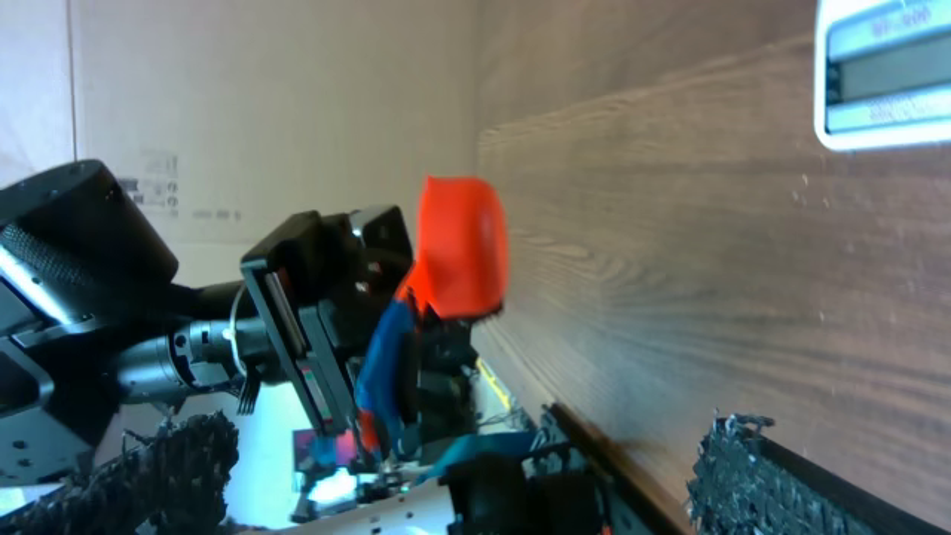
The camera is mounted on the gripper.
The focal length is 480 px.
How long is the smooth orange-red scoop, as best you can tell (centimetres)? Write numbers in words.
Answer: Six centimetres.
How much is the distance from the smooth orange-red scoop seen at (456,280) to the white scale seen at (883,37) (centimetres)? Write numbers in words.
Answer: Twenty-three centimetres.
